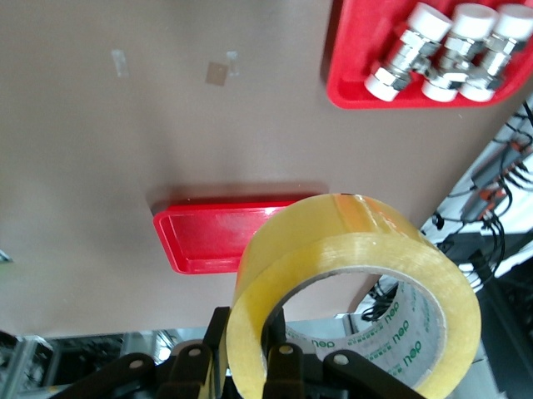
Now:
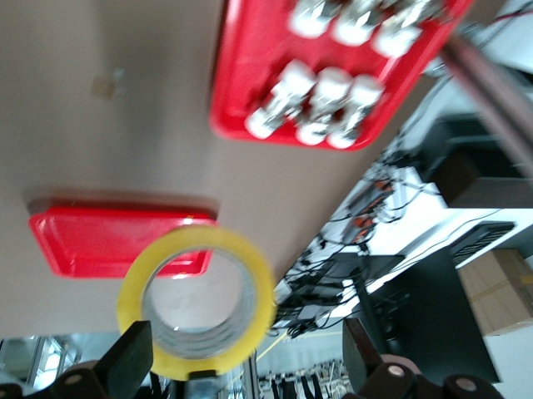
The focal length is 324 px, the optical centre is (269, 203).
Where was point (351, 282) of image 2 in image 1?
[470, 267]
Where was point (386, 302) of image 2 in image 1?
[519, 289]
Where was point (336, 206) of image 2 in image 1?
[458, 177]
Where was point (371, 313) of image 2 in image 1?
[502, 300]
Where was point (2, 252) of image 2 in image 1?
[129, 253]
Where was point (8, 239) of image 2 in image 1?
[134, 240]
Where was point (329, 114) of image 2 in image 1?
[466, 60]
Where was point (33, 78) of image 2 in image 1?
[155, 75]
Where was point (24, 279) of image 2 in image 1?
[146, 278]
